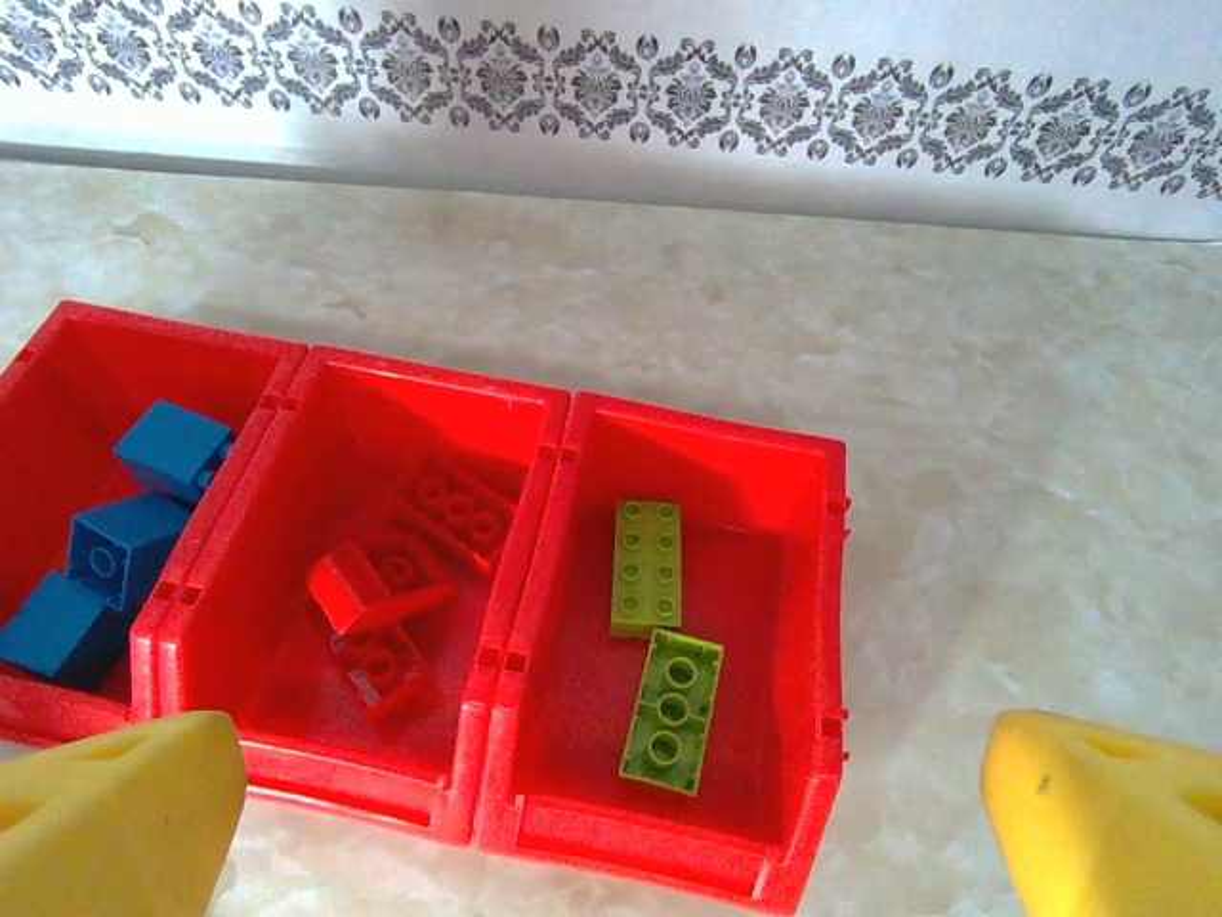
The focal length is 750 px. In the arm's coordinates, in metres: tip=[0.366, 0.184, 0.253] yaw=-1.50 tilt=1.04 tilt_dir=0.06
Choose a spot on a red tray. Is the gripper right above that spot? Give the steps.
Red tray: at (554, 430)
Where the gripper would land: (595, 900)
Error right in the picture ~ -0.019 m
Error up in the picture ~ 0.168 m
Picture right, in the arm's axes = (cos(yaw), sin(yaw)) = (cos(-1.50), sin(-1.50)) = (0.071, -0.997)
Picture up, in the arm's axes = (-sin(yaw), cos(yaw)) = (0.997, 0.071)
Move = error right * picture right + error up * picture up = -0.019 * (0.071, -0.997) + 0.168 * (0.997, 0.071) = (0.166, 0.031) m
Goal = tip + move = (0.366, 0.184) + (0.166, 0.031) = (0.532, 0.215) m
Length of the move = sqrt(0.166**2 + 0.031**2) = 0.169 m
Lined up (within 0.02 m)? 0.169 >= 0.02, so no
